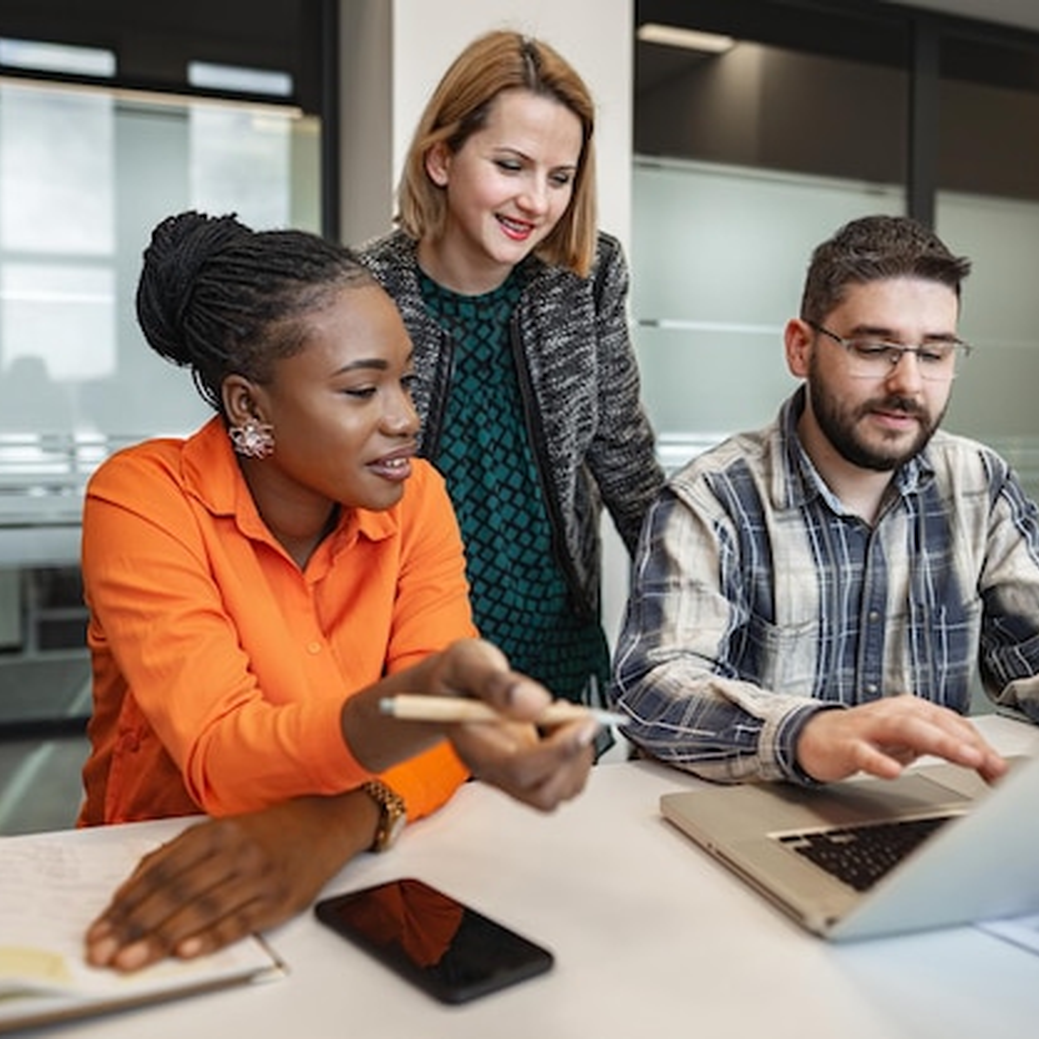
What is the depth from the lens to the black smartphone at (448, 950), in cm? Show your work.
Edge pixels: (314, 910), (553, 966)
Physical size parallel to the image plane ≈ 17.8 cm
Apparent size = sqrt((553 - 314)^2 + (966 - 910)^2) = 245 px
Focal length ≈ 1200 px
Depth = focal length * physical size / apparent size = 1200 * 17.8 / 245 = 87.2 cm
